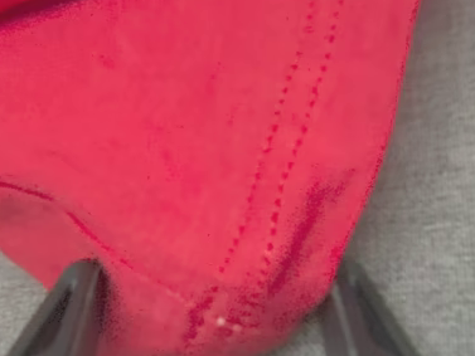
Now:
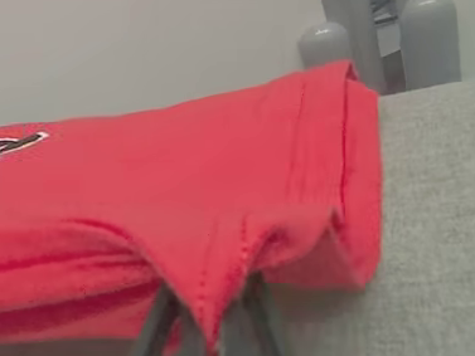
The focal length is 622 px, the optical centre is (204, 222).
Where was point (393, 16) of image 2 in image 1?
out of view
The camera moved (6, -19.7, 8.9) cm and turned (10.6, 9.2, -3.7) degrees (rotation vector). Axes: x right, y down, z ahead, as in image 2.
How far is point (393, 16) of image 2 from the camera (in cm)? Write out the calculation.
Same point in image 1: out of view, so can't triangulate
Depth ~ 46.0 cm
